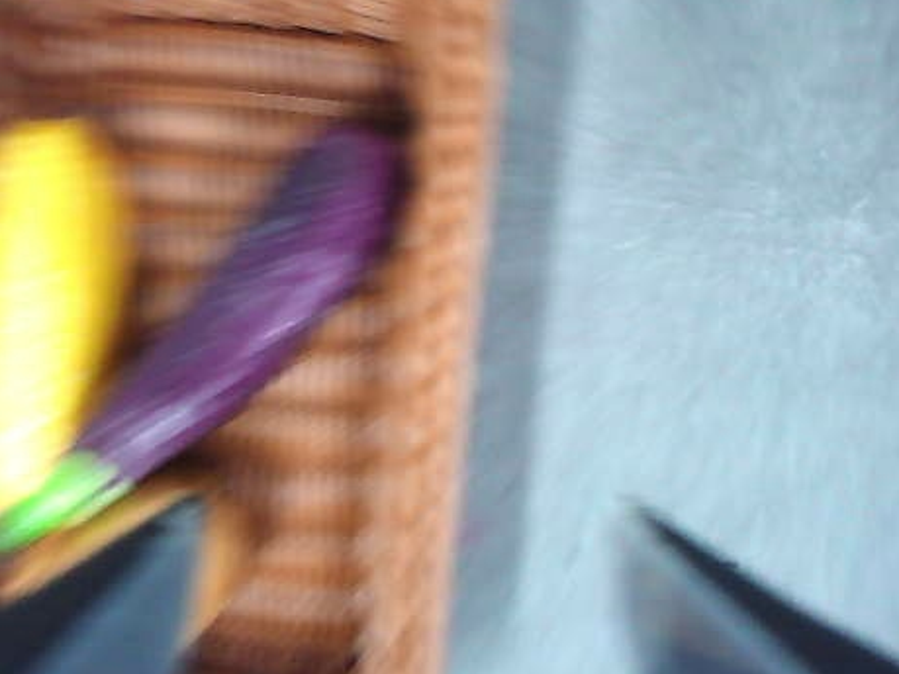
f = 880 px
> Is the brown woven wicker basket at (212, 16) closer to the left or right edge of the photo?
left
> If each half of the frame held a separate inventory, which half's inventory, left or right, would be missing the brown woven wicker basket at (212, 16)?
right
